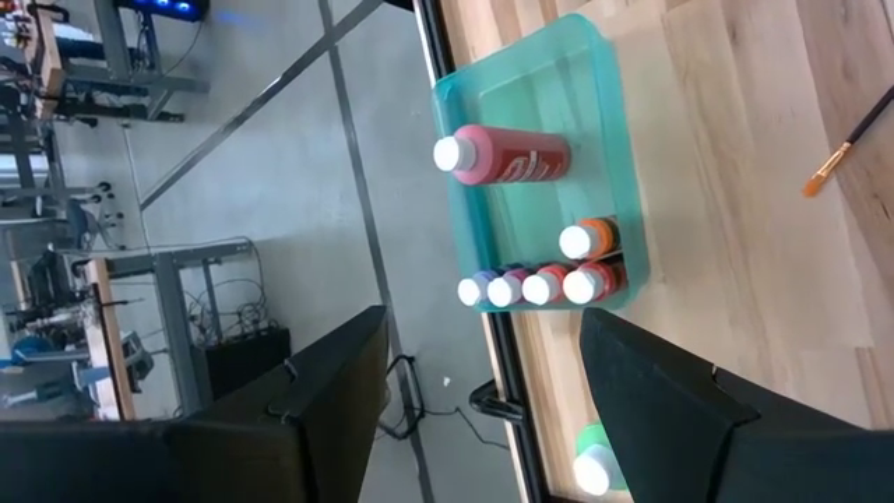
Is it false that the green tray located at <601, 84> sits left of the photo's centre?
[a] no [b] yes
b

Moving the green tray located at <601, 84> away from the photo's centre by pushing: which side is the pusher on, left or right?
[a] right [b] left
b

